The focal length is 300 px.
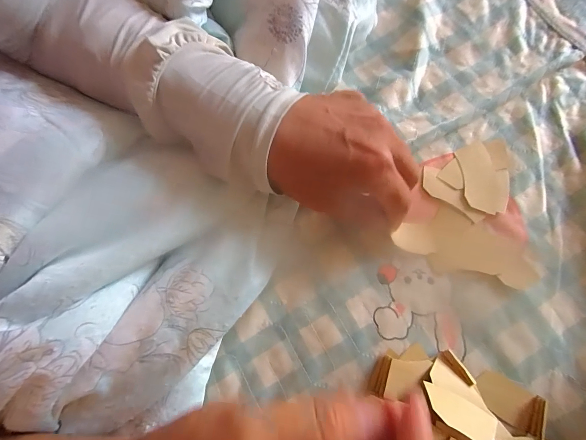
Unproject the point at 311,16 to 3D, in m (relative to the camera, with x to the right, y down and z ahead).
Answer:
(0.013, -0.148, 0.219)

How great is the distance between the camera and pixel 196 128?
0.661 ft

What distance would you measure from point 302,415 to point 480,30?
0.34 m

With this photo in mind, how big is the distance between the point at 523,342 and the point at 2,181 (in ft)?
1.19

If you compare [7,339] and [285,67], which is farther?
[285,67]

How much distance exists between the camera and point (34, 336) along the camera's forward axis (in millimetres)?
164

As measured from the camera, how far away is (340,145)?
0.569 feet

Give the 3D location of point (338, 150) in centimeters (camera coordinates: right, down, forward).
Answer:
(2.6, -4.0, 17.4)

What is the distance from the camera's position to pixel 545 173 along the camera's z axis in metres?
0.25

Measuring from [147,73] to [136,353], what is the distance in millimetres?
177

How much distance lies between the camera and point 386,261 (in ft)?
0.78

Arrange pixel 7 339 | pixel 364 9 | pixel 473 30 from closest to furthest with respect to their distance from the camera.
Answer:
pixel 7 339 → pixel 364 9 → pixel 473 30

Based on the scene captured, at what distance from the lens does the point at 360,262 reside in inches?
9.42

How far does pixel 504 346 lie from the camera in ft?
0.71

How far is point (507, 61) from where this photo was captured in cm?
27.3

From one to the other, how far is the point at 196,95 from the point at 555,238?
28.2 cm

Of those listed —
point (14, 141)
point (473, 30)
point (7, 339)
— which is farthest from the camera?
point (473, 30)

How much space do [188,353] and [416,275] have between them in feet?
0.57

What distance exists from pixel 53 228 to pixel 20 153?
5.6cm

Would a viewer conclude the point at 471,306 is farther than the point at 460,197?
No

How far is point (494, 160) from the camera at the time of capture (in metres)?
0.25

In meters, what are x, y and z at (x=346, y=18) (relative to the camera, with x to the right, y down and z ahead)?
(0.040, -0.151, 0.227)
